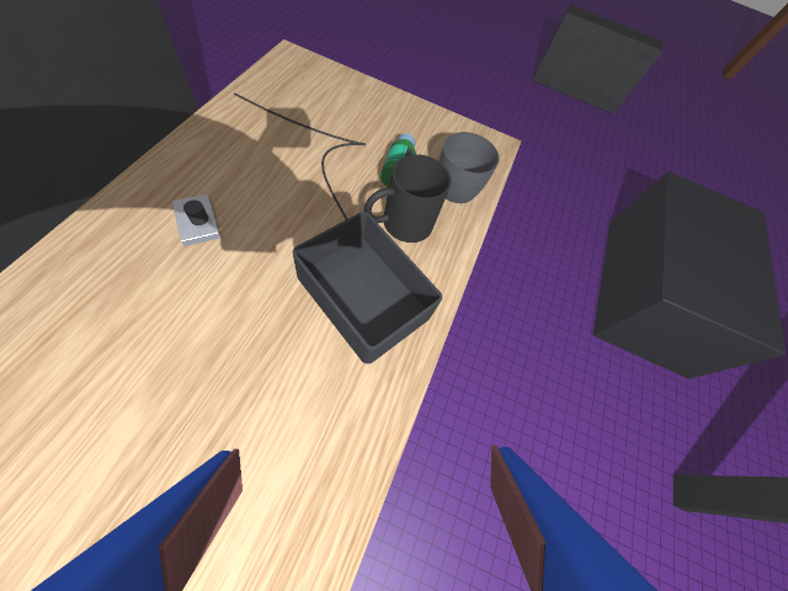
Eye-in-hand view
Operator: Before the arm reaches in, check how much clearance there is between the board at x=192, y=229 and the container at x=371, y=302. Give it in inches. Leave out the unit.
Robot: 5
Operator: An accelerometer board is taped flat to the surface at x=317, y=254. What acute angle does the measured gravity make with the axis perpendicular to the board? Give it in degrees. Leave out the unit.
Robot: 89
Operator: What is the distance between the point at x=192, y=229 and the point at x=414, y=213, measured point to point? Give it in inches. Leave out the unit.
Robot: 11
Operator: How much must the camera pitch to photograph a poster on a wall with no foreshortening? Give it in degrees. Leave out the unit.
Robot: 62
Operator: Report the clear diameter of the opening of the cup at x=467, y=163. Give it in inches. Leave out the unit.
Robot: 3
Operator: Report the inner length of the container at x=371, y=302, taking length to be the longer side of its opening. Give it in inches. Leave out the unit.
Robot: 6
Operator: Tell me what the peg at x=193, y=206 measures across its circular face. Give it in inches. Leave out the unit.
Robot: 1
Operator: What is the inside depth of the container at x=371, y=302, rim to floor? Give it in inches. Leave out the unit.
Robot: 2
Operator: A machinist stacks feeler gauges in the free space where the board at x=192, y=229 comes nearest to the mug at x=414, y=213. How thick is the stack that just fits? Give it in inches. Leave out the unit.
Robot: 8
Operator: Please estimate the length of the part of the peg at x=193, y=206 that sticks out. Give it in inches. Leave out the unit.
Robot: 1
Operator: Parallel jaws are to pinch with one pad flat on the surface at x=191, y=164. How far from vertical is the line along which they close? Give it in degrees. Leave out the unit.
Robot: 0
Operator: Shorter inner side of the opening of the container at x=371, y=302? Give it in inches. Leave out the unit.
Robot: 4
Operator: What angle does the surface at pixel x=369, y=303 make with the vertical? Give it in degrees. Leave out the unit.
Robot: 90
